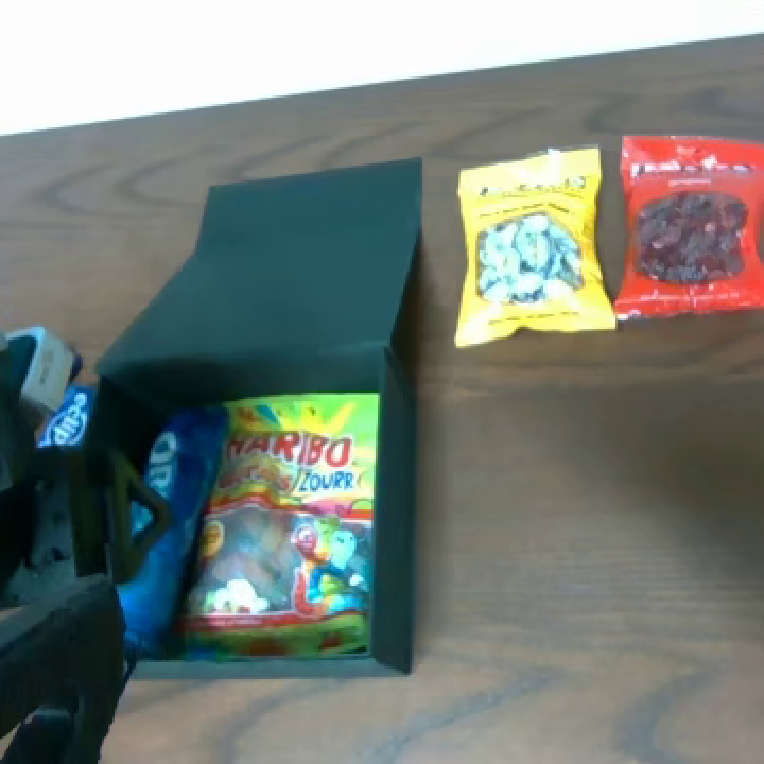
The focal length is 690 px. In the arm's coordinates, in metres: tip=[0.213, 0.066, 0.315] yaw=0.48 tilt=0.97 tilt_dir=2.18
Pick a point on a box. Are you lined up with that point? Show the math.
Box: pixel (272, 319)
Going straight down, the gripper lands at: (561, 745)
Gap right in the picture: about -0.172 m
Gap up in the picture: about 0.251 m
Picture right, in the arm's axes = (cos(yaw), sin(yaw)) = (cos(0.48), sin(0.48)) = (0.887, 0.462)
Picture up, in the arm's axes = (-sin(yaw), cos(yaw)) = (-0.462, 0.887)
Move = gap right * picture right + gap up * picture up = -0.172 * (0.887, 0.462) + 0.251 * (-0.462, 0.887) = (-0.269, 0.143) m
Goal = tip + move = (0.213, 0.066) + (-0.269, 0.143) = (-0.056, 0.209) m
Length of the move = sqrt((-0.269)^2 + 0.143^2) = 0.305 m
Lined up (within 0.02 m)? 0.305 >= 0.02, so no
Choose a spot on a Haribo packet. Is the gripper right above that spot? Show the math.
Haribo packet: pixel (276, 597)
Going straight down, the gripper lands at: (561, 745)
Gap right in the picture: about -0.164 m
Gap up in the picture: about 0.077 m
Picture right, in the arm's axes = (cos(yaw), sin(yaw)) = (cos(0.48), sin(0.48)) = (0.887, 0.462)
Picture up, in the arm's axes = (-sin(yaw), cos(yaw)) = (-0.462, 0.887)
Move = gap right * picture right + gap up * picture up = -0.164 * (0.887, 0.462) + 0.077 * (-0.462, 0.887) = (-0.181, -0.007) m
Goal = tip + move = (0.213, 0.066) + (-0.181, -0.007) = (0.032, 0.059) m
Length of the move = sqrt((-0.181)^2 + (-0.007)^2) = 0.181 m
Lined up (within 0.02 m)? 0.181 >= 0.02, so no
